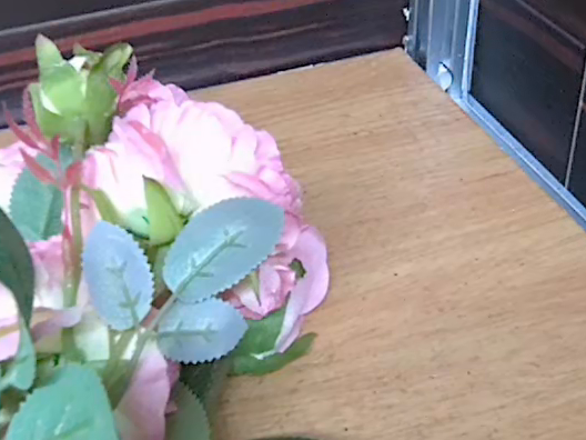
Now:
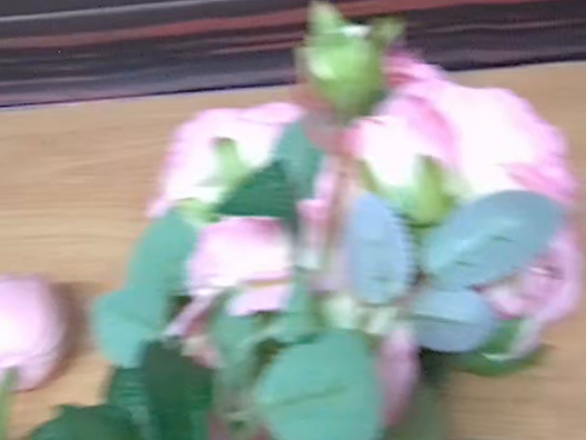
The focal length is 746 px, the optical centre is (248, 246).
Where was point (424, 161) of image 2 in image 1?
[150, 183]
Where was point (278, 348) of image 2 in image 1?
[20, 396]
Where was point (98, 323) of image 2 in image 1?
out of view
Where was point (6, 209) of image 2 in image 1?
out of view
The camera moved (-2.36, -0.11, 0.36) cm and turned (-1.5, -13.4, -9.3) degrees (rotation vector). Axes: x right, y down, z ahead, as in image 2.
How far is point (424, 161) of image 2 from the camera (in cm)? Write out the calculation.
Match in image 1: (150, 183)
Lens distortion: small
Without the rotation = (150, 183) rotated by (1.5, 13.4, 9.3) degrees = (338, 163)
Disparity in x = 338 - 424 = -86 px
Pixels from centre = 338 - 248 = 90 px
Depth = (focal length × move right - pixels from centre × move ahead) / disparity = (746 × (-2.36) - 90 × 0.36) / (-86) = (-1760.56 - 32.4) / (-86) = -1792.96 / (-86) = 20.8 cm
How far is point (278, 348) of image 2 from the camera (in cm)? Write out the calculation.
Match in image 1: (20, 396)
Lens distortion: small, but non-square pixels can throw off triangulation
Depth ≈ 20.8 cm
